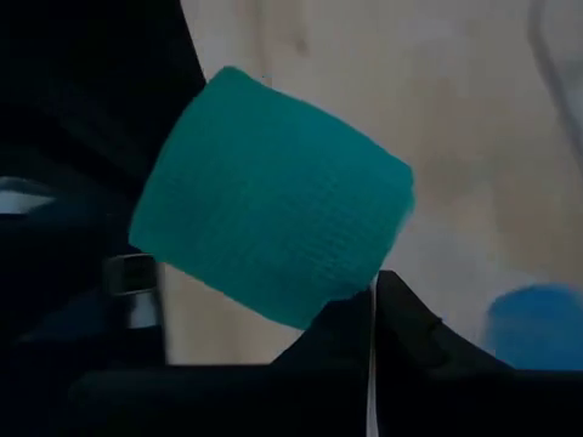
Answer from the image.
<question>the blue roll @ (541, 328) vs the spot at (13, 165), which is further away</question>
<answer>The blue roll @ (541, 328)</answer>
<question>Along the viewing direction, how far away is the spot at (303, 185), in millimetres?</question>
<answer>88 mm</answer>
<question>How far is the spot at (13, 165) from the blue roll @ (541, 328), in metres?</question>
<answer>0.272 m</answer>
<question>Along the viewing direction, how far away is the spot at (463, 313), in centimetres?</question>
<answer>26.2 cm</answer>
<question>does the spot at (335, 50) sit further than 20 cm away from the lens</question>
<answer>Yes</answer>
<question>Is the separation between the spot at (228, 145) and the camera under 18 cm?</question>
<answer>Yes</answer>
